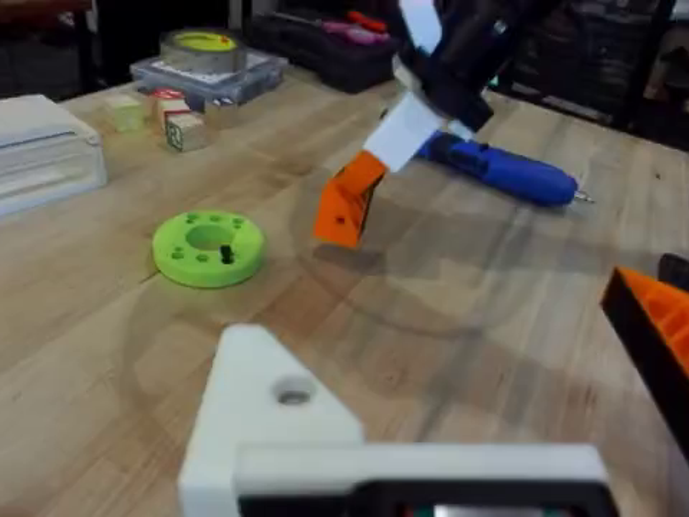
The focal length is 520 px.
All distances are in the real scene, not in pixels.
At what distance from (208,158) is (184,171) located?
4.0cm

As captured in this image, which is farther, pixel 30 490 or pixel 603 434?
pixel 603 434

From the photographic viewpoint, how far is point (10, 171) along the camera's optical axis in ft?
1.520

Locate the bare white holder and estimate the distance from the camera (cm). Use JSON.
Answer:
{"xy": [274, 418], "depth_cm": 12.7}

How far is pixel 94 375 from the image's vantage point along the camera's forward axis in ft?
1.104

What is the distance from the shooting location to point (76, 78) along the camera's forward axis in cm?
275.7

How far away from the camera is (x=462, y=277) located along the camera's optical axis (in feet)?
1.556

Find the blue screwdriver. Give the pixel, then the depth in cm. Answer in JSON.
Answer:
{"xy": [504, 165], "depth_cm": 59.3}

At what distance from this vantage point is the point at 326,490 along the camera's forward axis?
0.099 m

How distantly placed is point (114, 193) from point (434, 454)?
1.554 feet

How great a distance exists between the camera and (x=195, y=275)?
0.406 m

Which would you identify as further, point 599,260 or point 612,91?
point 612,91

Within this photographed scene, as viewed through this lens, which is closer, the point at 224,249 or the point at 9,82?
the point at 224,249

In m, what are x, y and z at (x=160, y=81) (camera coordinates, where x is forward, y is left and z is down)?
(0.682, 0.236, -0.227)

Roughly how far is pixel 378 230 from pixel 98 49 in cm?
243.4

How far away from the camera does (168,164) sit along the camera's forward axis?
1.844 ft

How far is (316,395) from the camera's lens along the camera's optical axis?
13.6cm

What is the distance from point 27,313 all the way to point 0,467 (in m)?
0.120

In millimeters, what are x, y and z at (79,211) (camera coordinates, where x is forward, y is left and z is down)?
(474, 235, -41)
